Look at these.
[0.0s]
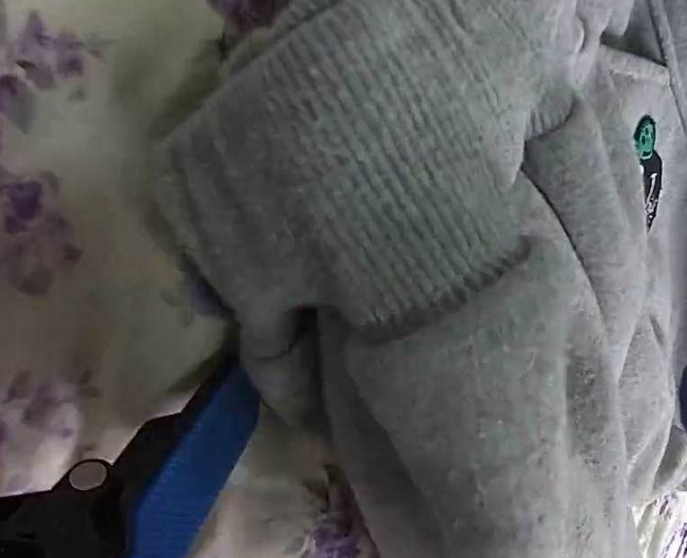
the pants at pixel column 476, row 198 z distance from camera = 3.3 inches.
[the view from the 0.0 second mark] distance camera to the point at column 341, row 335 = 3.9 inches.
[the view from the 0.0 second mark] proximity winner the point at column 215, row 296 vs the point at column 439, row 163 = The point at column 439, row 163.
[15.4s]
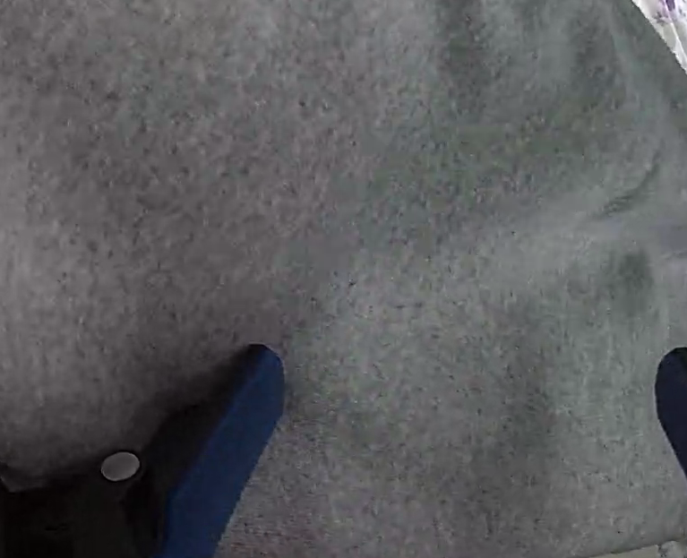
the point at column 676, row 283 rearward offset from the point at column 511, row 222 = 1.5 inches.
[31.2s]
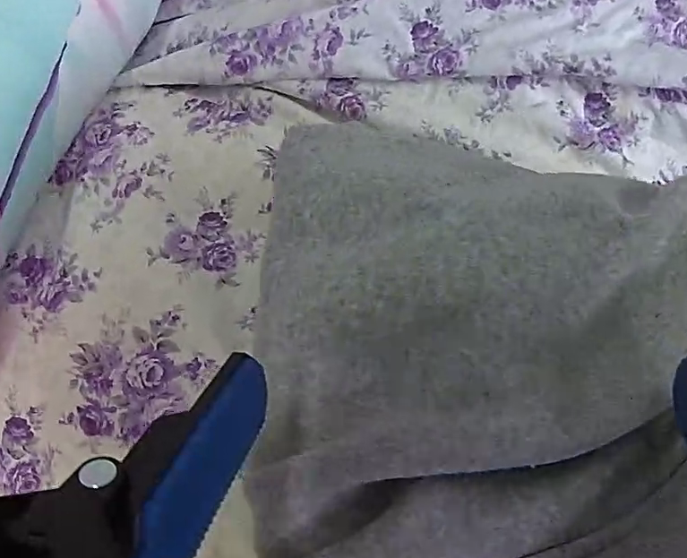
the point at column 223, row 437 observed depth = 3.9 inches.
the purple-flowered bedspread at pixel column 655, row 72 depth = 10.1 inches.
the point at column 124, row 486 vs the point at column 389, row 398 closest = The point at column 124, row 486.
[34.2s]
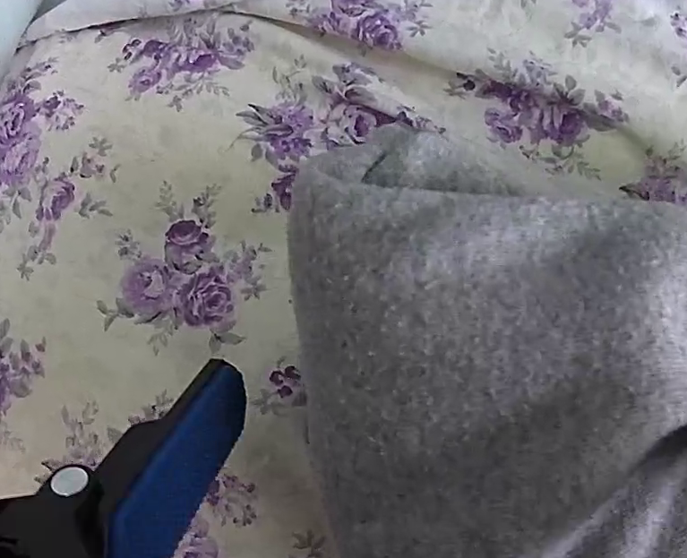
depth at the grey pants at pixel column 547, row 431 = 2.9 inches.
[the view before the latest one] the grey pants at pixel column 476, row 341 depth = 5.8 inches.
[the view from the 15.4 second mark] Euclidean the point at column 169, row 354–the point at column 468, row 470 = 3.3 inches.
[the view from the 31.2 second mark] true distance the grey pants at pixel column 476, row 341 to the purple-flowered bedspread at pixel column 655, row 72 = 8.6 inches.
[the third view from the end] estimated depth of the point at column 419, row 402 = 5.3 inches.
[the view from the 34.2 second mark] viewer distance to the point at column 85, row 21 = 8.7 inches.
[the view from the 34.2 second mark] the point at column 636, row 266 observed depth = 3.0 inches.
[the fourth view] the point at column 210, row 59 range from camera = 8.4 inches.
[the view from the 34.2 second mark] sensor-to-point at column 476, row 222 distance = 3.2 inches.
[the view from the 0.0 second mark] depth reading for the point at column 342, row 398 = 4.1 inches.
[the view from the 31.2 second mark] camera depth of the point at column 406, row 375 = 5.8 inches.
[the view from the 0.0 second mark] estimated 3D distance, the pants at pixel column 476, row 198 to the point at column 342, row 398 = 1.8 inches.
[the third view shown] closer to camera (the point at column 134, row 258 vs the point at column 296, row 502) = The point at column 296, row 502.
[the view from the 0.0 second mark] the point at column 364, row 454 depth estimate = 4.2 inches.
